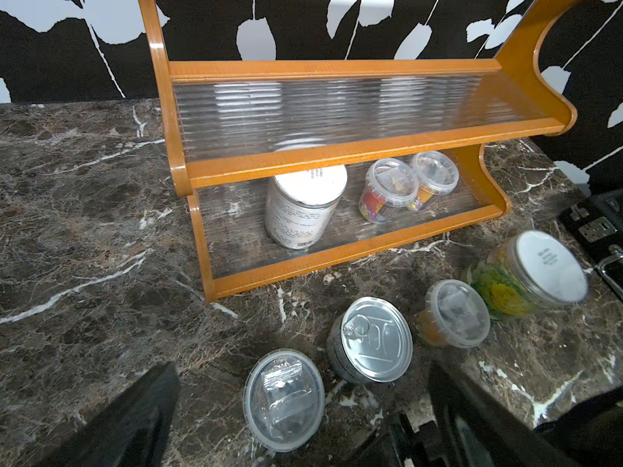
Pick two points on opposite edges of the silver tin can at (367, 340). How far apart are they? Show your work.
True size: about 7.6 cm
Endpoints: (339, 329), (411, 357)
Size in the image = sqrt((411 - 339)^2 + (357 - 329)^2) = 77 px
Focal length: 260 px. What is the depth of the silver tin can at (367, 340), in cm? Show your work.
Depth = focal length * true size / size in the image = 260 * 7.6 / 77 = 25.7 cm
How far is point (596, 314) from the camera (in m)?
0.40
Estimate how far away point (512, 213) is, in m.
0.48
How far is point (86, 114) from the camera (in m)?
0.41
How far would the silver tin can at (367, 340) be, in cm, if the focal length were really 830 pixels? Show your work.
Depth = focal length * true size / size in the image = 830 * 7.6 / 77 = 81.9 cm
